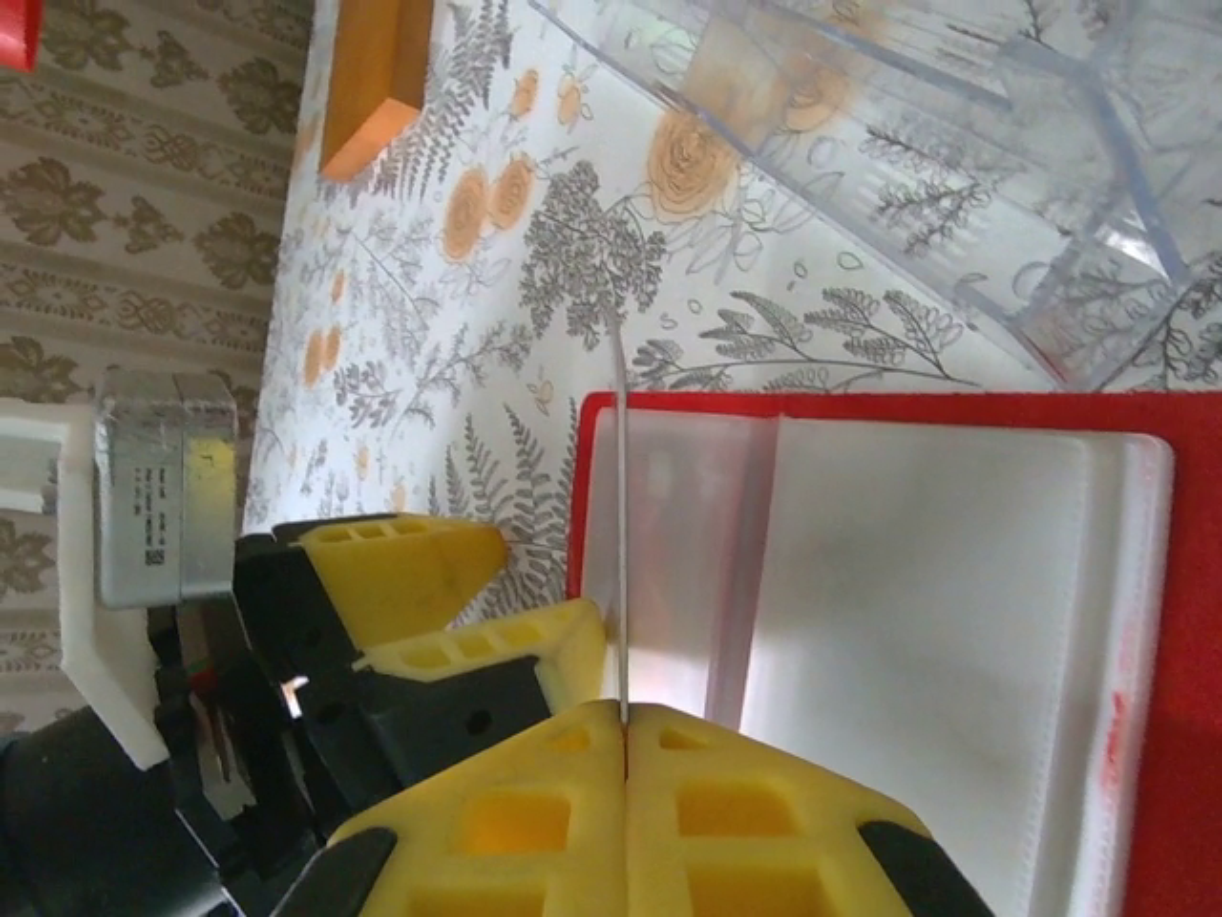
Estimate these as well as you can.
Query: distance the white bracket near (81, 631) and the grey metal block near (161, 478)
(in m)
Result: Just about 0.033 metres.
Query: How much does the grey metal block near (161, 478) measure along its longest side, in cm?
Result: I'd put the grey metal block near (161, 478) at 4.6 centimetres.
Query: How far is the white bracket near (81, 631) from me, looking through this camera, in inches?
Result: Somewhere near 5.5 inches.
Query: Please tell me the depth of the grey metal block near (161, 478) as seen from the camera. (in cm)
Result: That's 13.9 centimetres.
